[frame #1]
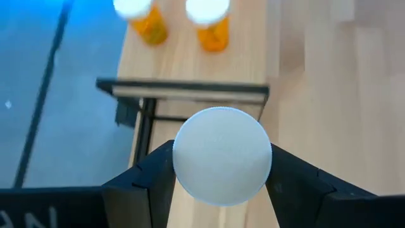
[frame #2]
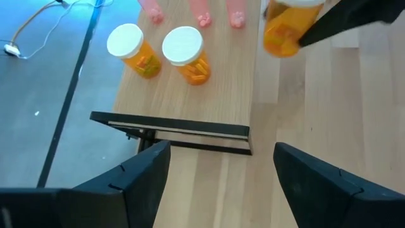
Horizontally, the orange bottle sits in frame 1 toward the left.
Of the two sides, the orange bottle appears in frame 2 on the right.
